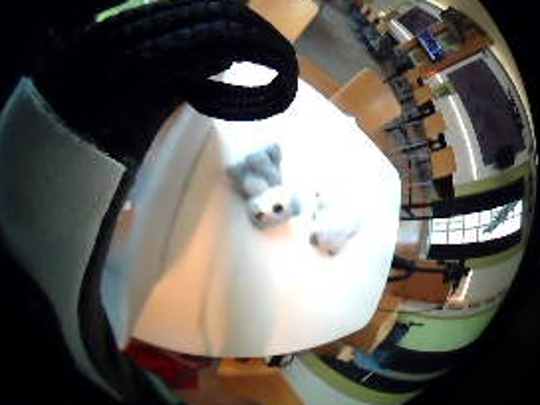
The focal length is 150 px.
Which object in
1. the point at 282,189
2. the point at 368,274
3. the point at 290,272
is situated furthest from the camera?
the point at 368,274

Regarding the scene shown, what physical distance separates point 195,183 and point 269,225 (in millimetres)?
145

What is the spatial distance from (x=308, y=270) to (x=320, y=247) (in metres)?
0.063

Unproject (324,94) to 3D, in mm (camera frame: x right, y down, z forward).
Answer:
(662, -1230, 1418)

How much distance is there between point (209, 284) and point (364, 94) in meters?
0.921

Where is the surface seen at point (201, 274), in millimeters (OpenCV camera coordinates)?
(-117, 130, 234)

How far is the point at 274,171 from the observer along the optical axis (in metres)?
0.218

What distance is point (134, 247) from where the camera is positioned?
0.082 metres

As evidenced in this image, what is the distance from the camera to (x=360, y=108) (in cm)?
62.1

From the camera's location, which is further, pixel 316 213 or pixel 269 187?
pixel 316 213

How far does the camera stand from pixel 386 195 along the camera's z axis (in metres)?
0.516

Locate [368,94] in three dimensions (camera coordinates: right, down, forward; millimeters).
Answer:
(489, -502, 530)

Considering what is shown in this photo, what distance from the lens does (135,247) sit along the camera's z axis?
0.083 m

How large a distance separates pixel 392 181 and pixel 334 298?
20.97 inches

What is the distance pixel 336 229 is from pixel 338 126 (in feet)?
1.025

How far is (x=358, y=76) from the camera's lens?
1.522ft

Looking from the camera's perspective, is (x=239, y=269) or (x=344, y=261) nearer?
(x=239, y=269)

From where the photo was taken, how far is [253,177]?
22.1 cm

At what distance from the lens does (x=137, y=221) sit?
8.0 cm

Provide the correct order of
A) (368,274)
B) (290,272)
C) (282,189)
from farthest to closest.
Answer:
(368,274) > (290,272) > (282,189)

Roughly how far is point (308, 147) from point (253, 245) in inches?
9.97

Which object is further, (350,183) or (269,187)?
(350,183)

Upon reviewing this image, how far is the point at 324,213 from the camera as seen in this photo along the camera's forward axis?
312mm
